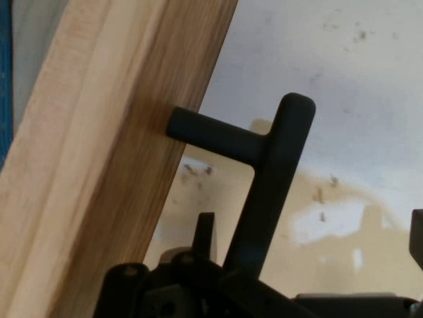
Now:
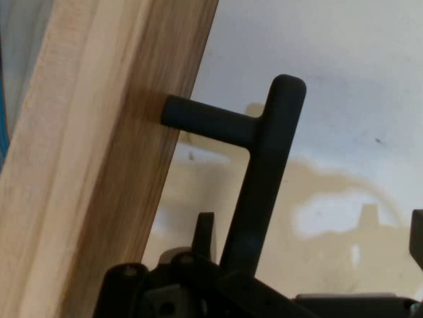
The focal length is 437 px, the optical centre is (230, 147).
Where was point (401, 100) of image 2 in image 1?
out of view
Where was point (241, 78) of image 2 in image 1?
[381, 137]
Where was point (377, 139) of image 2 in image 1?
out of view
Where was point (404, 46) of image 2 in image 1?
out of view
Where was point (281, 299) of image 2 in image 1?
on the gripper
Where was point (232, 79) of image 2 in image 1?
[371, 138]
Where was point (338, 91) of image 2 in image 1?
out of view
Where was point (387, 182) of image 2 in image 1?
out of view
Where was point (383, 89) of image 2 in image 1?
out of view
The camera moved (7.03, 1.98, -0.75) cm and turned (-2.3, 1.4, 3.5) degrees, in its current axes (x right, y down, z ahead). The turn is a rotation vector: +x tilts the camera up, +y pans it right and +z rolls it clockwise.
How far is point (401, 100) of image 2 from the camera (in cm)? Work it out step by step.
Same point in image 1: out of view, so can't triangulate
Estimated depth: about 24.8 cm
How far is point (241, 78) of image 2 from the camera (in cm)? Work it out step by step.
Same point in image 1: (381, 137)
Lens distortion: small
Without the rotation = (381, 137) rotated by (2.3, -1.4, -3.5) degrees = (368, 111)
Shift in x = 368 - 241 = 127 px
Pixels from centre = 368 - 230 = 138 px
Depth = (focal length * move right - pixels from centre * move ahead) / shift = (437 * 7.03 - 138 * (-0.75)) / 127 = (3072.11 - (-103.5)) / 127 = 3175.61 / 127 = 25.0 cm
